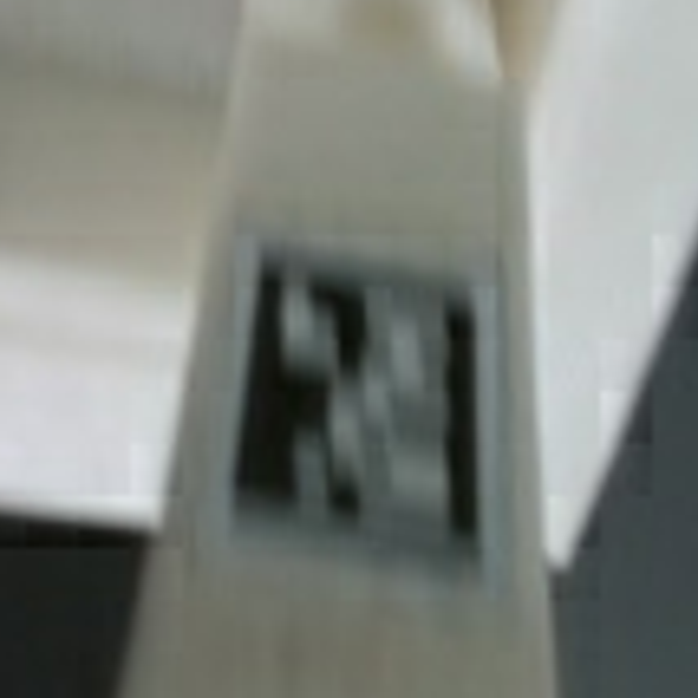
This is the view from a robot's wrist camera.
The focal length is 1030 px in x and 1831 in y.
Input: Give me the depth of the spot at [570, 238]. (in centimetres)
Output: 13.7 cm
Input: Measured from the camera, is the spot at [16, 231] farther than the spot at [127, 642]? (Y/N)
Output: N
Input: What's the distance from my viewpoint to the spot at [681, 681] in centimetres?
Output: 24.1 cm
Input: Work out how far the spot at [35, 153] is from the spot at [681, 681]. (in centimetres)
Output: 16.6 cm
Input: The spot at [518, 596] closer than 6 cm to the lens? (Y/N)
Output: N
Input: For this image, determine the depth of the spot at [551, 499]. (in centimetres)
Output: 16.0 cm
